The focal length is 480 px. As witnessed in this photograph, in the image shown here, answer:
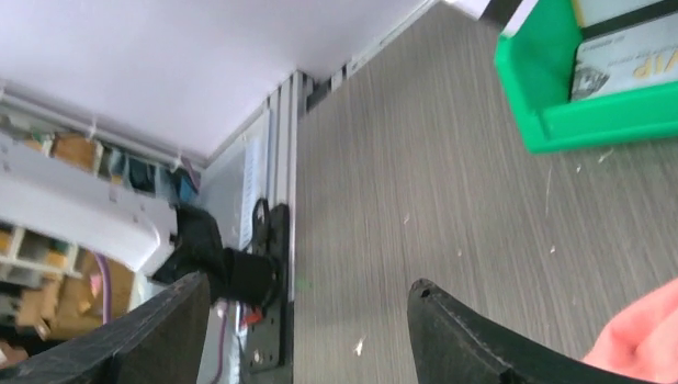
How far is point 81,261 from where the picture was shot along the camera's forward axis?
332.1cm

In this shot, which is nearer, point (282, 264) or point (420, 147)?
point (420, 147)

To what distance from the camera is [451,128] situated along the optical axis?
0.42 m

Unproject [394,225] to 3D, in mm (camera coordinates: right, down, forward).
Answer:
(50, 31, 436)

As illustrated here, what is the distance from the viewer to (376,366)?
39.3cm

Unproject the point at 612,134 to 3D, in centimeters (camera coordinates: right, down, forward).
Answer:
(15.5, -3.2, 27.7)

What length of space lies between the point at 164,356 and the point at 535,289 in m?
0.27

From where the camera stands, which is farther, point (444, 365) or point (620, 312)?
point (620, 312)

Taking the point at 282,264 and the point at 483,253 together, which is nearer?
the point at 483,253

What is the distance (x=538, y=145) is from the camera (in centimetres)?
31.0

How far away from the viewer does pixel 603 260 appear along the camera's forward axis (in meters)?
0.29

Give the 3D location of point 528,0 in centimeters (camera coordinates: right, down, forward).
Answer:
(8.7, -8.8, 22.9)

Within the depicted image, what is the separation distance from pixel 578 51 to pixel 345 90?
0.30 m

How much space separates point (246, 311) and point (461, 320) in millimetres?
501

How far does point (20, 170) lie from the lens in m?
0.36

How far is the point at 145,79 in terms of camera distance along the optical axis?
0.69 m

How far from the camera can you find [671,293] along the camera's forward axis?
0.794 feet

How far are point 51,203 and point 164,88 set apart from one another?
0.37 m

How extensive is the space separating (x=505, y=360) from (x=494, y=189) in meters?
0.30

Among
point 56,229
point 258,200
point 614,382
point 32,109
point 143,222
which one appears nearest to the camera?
point 614,382

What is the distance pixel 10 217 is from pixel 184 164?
0.47m

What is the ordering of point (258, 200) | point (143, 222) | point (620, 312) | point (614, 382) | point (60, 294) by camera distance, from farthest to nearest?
point (60, 294) → point (258, 200) → point (143, 222) → point (620, 312) → point (614, 382)

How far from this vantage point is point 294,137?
63.9 centimetres
